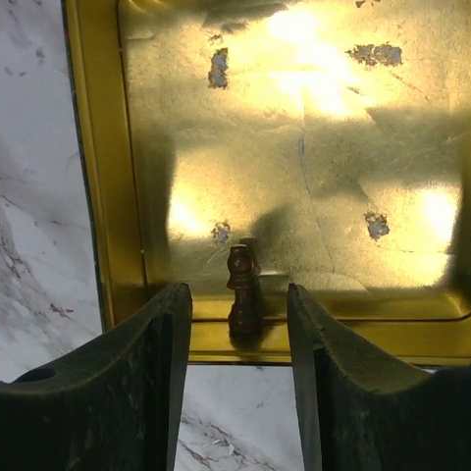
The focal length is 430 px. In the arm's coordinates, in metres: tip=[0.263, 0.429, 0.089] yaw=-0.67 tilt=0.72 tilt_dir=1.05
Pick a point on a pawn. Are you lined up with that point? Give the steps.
Pawn: pixel (242, 319)
Going straight down, the gripper lands at: (261, 252)
Error right in the picture ≈ -0.008 m
Error up in the picture ≈ -0.030 m
Picture right, in the arm's axes = (cos(yaw), sin(yaw)) = (cos(-0.67), sin(-0.67)) = (0.784, -0.621)
Picture up, in the arm's axes = (-sin(yaw), cos(yaw)) = (0.621, 0.784)
Move = error right * picture right + error up * picture up = -0.008 * (0.784, -0.621) + (-0.030) * (0.621, 0.784) = (-0.025, -0.019) m
Target = tip + move = (0.263, 0.429) + (-0.025, -0.019) = (0.238, 0.410) m
Length of the move = sqrt((-0.025)^2 + (-0.019)^2) = 0.031 m
Lined up (within 0.02 m)? 0.031 >= 0.02, so no
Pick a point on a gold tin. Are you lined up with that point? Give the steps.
Gold tin: pixel (315, 130)
Going straight down, the gripper lands at: (261, 252)
Error right in the picture ≈ 0.026 m
Error up in the picture ≈ 0.060 m
Picture right, in the arm's axes = (cos(yaw), sin(yaw)) = (cos(-0.67), sin(-0.67)) = (0.784, -0.621)
Picture up, in the arm's axes = (-sin(yaw), cos(yaw)) = (0.621, 0.784)
Move = error right * picture right + error up * picture up = 0.026 * (0.784, -0.621) + 0.060 * (0.621, 0.784) = (0.058, 0.031) m
Target = tip + move = (0.263, 0.429) + (0.058, 0.031) = (0.321, 0.460) m
Length of the move = sqrt(0.058^2 + 0.031^2) = 0.066 m
Lined up (within 0.02 m)? 0.066 >= 0.02, so no
